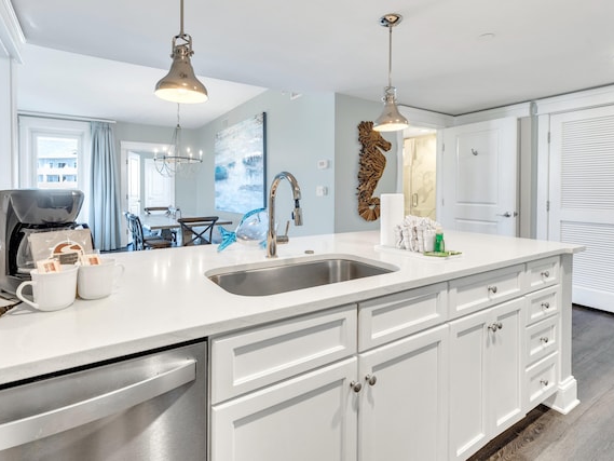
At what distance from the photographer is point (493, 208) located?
4203mm

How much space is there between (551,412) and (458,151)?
328cm

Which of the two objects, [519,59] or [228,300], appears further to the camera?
[519,59]

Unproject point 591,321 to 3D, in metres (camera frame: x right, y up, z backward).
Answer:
(2.61, -0.83, -3.38)

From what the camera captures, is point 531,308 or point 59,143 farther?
point 59,143

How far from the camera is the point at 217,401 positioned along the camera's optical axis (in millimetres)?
816

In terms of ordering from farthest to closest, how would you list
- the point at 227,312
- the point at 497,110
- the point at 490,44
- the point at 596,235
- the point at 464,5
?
the point at 497,110 > the point at 596,235 > the point at 490,44 > the point at 464,5 > the point at 227,312

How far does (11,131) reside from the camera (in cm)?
232

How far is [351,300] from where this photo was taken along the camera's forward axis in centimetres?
103

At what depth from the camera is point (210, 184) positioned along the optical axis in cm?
678

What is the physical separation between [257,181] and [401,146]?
2004 mm

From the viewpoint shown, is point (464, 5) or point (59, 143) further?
point (59, 143)

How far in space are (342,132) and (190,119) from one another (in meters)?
3.91

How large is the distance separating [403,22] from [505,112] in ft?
8.70

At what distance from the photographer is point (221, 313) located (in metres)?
0.84

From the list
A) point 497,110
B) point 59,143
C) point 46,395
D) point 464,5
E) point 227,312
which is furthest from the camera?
point 59,143

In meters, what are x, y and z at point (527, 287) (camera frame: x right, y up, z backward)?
(1.02, -0.27, -1.70)

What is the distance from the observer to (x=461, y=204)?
4.54 metres

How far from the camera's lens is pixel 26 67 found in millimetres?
3841

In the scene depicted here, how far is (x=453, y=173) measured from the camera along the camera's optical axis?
457 centimetres

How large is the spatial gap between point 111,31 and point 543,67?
3.30 metres

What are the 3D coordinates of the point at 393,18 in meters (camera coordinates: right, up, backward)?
(0.51, 1.26, -2.17)

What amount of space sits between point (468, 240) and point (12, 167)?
300 centimetres
